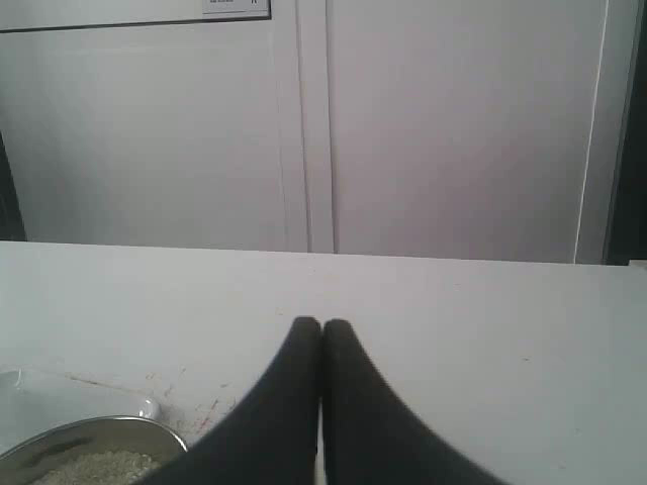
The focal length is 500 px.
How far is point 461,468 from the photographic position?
0.06 m

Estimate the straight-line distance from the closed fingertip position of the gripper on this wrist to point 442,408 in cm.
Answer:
36.7

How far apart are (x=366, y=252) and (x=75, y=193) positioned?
74.5 centimetres

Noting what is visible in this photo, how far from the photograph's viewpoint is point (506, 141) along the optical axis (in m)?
1.04

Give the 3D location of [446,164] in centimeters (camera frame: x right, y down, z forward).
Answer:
(26.8, -12.2, 107.7)

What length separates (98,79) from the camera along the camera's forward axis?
3.804 feet

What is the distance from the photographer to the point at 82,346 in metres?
0.60

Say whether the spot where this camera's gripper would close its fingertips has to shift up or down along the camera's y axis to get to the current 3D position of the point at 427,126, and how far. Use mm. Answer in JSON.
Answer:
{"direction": "up", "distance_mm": 233}

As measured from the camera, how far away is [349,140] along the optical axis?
3.615ft

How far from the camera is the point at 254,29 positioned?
42.10 inches

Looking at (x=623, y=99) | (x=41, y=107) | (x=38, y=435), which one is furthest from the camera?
(x=41, y=107)

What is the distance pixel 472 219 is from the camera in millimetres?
1107

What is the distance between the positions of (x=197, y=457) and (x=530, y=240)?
3.745 feet

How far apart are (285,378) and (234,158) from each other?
111.2 centimetres

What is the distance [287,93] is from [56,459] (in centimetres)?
88.3

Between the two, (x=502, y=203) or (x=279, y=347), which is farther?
(x=502, y=203)

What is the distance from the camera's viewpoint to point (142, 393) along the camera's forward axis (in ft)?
1.65

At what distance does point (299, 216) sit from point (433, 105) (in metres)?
0.39

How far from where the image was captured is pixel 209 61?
1.11 meters

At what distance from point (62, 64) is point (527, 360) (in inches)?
45.43

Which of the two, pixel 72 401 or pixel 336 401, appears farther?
pixel 72 401

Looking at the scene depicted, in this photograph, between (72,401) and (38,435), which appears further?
(72,401)

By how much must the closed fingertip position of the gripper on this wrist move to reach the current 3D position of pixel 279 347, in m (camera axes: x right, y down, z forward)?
(-0.050, 0.109, 0.441)

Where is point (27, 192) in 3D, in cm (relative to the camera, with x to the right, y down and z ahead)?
(-74.9, -7.2, 128.0)

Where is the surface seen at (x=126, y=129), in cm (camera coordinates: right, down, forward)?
(-46.3, -21.5, 118.8)

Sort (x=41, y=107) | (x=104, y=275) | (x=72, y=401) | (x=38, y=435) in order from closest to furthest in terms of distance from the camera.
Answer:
(x=38, y=435) < (x=72, y=401) < (x=104, y=275) < (x=41, y=107)

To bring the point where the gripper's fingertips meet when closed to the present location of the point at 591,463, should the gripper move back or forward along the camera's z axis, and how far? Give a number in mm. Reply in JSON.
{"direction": "forward", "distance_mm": 256}
